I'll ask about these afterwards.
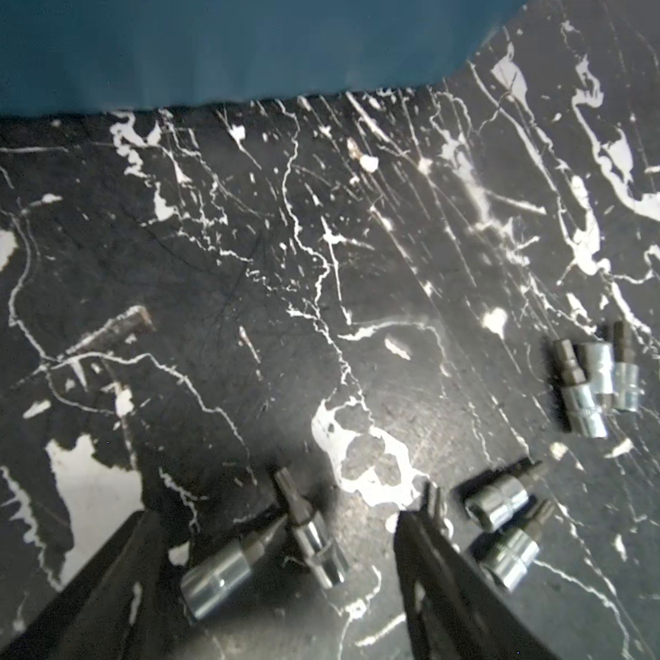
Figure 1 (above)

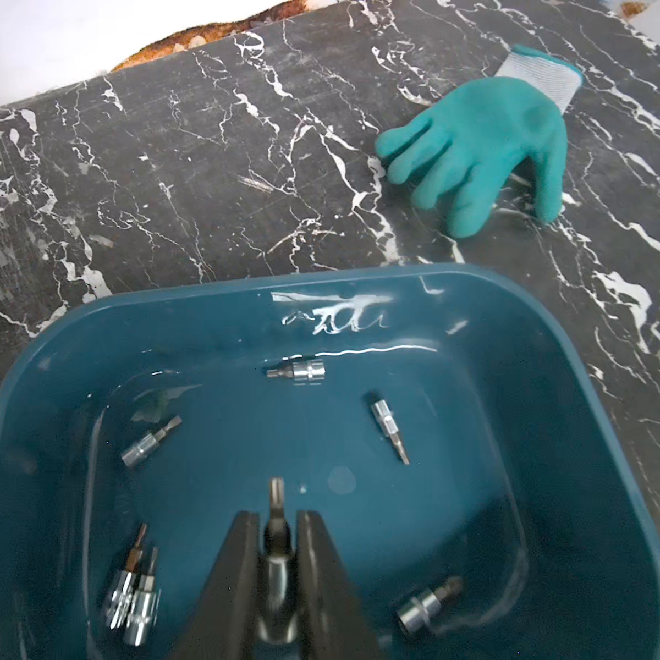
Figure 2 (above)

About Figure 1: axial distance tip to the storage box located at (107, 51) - 45 mm
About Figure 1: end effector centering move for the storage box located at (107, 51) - 42 mm left and 102 mm up
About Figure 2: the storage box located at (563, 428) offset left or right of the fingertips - 128 mm right
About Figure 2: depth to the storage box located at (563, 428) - 167 mm
